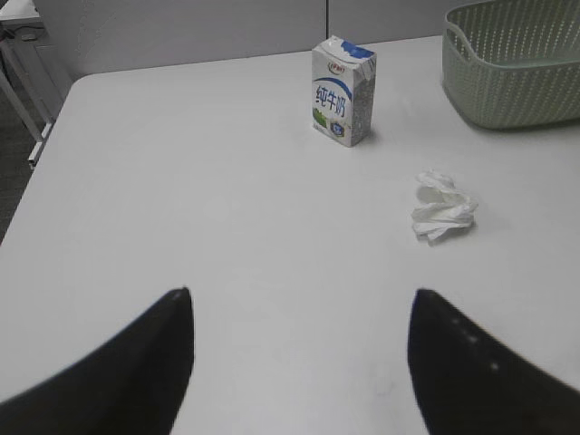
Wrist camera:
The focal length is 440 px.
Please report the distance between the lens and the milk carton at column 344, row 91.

The estimated depth of the milk carton at column 344, row 91 from the camera is 0.464 meters.

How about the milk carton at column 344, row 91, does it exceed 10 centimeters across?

No

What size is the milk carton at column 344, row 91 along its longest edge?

The estimate for the length of the milk carton at column 344, row 91 is 0.113 meters.

